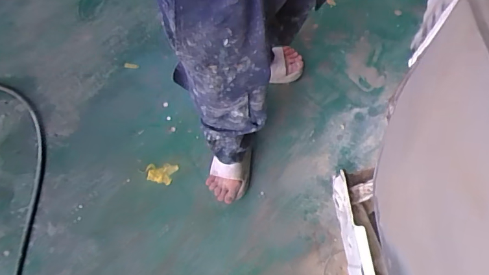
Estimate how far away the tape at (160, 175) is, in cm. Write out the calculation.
Edges: (145, 169), (178, 169)
Real size ~ 10.2 cm
Size in pixels = 178 - 145 = 33 px
Focal length ~ 400 px
Distance = focal length * real size / size in pixels = 400 * 10.2 / 33 = 123.6 cm
